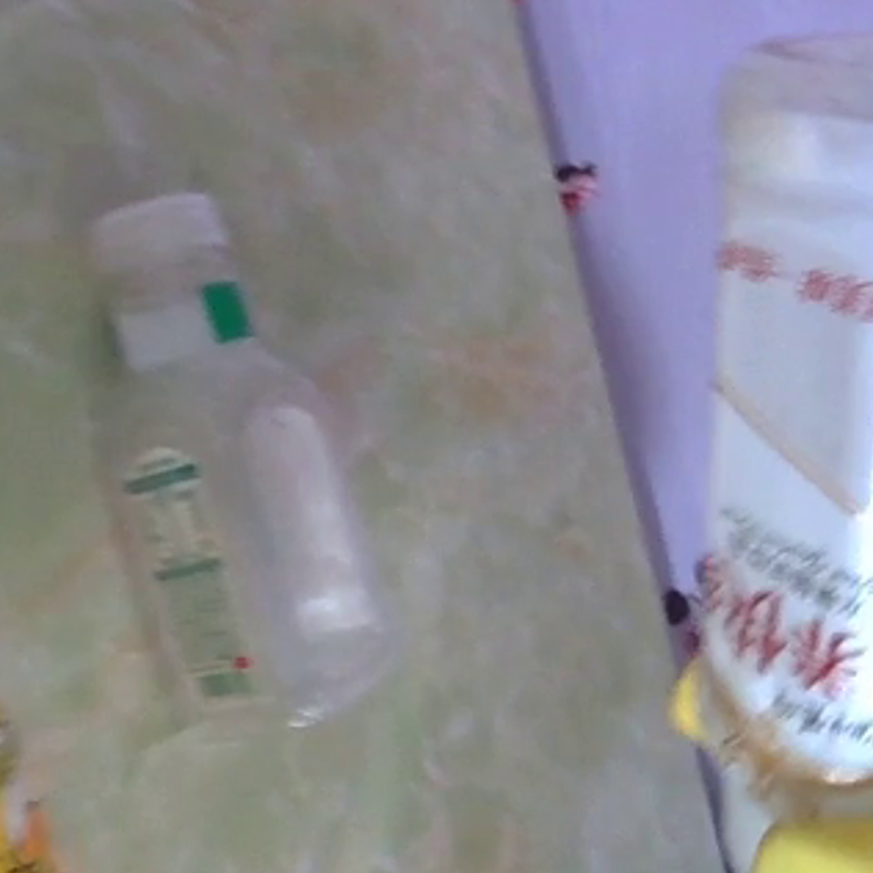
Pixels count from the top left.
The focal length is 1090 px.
1. What does the bottle at x=238, y=517 measure lengthwise?
The estimated length of the bottle at x=238, y=517 is 0.164 m.
2. How wide is the bottle at x=238, y=517 where the fingers would close on it?
The width across the bottle at x=238, y=517 works out to 0.069 m.
3. What's the camera's distance to the bottle at x=238, y=517?
In camera coordinates, the bottle at x=238, y=517 has a depth of 0.319 m.
